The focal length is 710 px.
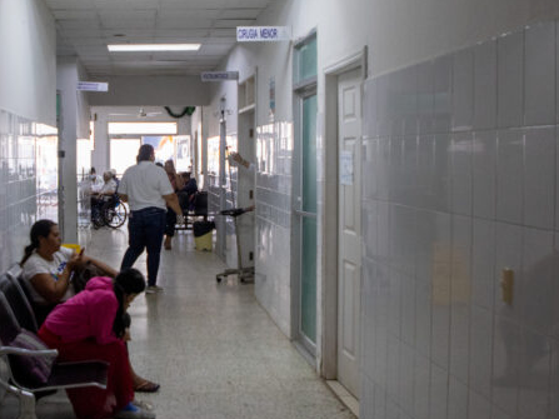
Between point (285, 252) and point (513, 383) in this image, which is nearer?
point (513, 383)

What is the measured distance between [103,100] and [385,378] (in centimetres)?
1067

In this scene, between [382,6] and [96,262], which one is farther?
[96,262]

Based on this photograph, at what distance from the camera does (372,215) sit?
12.9 feet

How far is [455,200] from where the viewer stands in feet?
9.54

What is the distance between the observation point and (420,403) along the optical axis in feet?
10.9

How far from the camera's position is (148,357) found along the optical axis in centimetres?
534

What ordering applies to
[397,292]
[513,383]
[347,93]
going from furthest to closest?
[347,93]
[397,292]
[513,383]

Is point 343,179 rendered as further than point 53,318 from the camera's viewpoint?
Yes

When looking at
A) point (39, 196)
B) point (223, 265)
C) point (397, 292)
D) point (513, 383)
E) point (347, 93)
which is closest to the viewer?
point (513, 383)

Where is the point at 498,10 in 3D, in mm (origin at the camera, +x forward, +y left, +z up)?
(2618, -728, 683)

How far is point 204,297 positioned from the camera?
7.76 m

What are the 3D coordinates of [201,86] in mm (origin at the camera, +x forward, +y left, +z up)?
(13058, 1435, 2261)

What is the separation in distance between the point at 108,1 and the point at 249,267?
3.75 metres

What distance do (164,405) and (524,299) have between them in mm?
2547

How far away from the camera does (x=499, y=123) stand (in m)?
2.57

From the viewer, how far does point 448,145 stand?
2949 mm

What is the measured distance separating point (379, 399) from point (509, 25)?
6.89 feet

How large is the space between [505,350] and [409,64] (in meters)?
1.39

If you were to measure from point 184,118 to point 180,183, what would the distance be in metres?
5.03

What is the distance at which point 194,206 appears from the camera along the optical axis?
1339 cm

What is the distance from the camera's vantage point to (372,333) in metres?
4.00

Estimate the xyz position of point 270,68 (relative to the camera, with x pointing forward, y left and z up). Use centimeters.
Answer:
(681, 10, 134)
